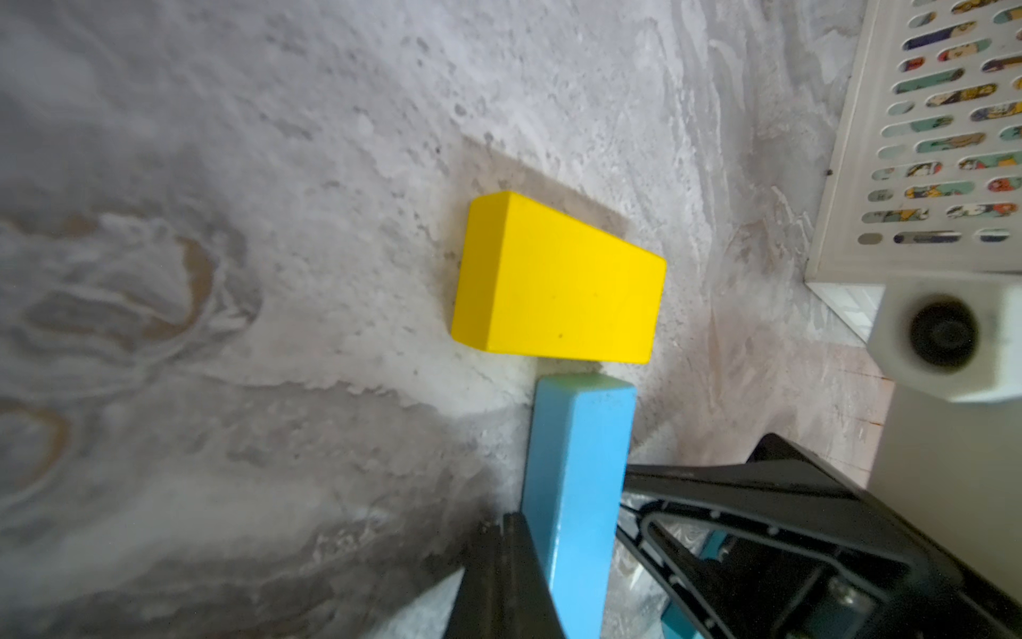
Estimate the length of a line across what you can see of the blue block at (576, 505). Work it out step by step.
Real span ≈ 2.6 cm
Opposite edges: (522, 497), (617, 511)
Span in the image = √((617 - 522)² + (511 - 497)²) = 96 px
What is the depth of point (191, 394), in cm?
5.6
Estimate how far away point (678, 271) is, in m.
0.136
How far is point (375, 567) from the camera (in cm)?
7.9
